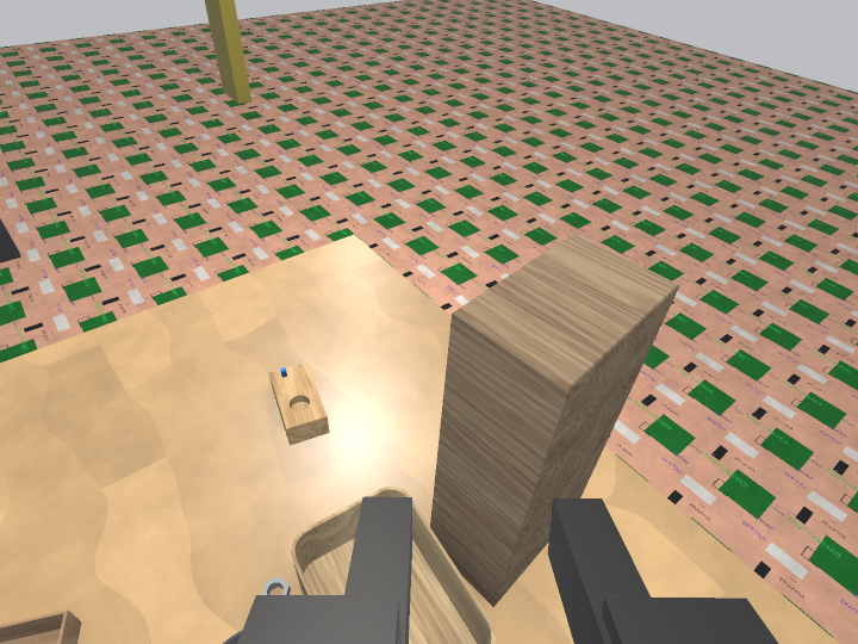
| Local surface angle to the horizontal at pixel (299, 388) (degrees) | 0° |
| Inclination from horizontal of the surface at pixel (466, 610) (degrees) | 90° |
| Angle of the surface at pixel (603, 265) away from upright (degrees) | 90° |
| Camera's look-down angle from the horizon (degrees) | 42° |
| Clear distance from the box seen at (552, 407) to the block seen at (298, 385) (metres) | 0.13 meters |
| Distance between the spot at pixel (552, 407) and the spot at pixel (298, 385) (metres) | 0.30 meters |
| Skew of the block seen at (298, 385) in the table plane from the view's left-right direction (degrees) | 66° |
